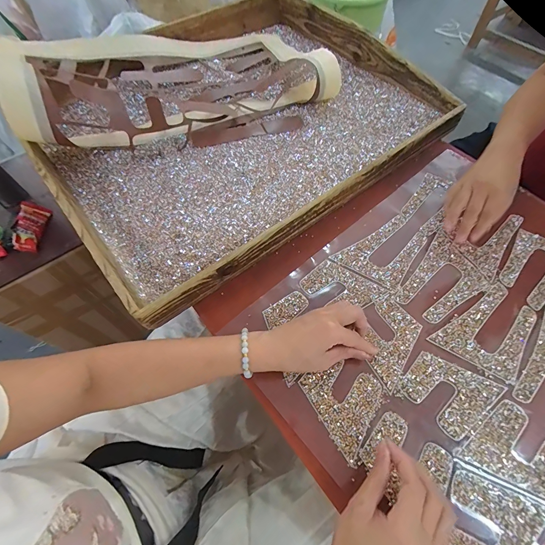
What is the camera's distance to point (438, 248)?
1.553 feet

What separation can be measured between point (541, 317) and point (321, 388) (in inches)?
13.00

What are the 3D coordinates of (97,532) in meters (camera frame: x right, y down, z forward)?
(-0.134, 0.200, 0.231)

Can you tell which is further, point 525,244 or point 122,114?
point 122,114

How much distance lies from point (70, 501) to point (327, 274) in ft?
1.227

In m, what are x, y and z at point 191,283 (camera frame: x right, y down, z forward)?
(-0.110, 0.016, 0.407)

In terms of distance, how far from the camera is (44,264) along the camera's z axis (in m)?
0.692

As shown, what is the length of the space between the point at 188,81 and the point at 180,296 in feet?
1.797

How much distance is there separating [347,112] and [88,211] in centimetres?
53.9

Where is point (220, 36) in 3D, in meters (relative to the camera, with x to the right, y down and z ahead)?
(-0.130, -0.591, 0.763)

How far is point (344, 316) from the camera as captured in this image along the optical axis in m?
0.373

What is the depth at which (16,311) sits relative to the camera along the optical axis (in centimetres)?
72.3

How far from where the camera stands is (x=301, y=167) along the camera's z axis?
552 mm

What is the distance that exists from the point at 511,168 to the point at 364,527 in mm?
506

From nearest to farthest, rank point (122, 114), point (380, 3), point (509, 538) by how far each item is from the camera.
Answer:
point (509, 538)
point (122, 114)
point (380, 3)

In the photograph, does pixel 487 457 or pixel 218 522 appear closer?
pixel 487 457

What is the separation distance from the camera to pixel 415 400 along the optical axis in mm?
368

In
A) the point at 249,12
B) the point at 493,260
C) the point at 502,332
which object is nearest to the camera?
the point at 502,332

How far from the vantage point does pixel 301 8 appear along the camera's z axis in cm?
73.3

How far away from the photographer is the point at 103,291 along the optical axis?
0.837 meters

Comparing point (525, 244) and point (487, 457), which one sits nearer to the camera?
point (487, 457)

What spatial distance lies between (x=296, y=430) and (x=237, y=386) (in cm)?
20.4

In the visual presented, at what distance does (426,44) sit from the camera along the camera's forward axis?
2.100 m
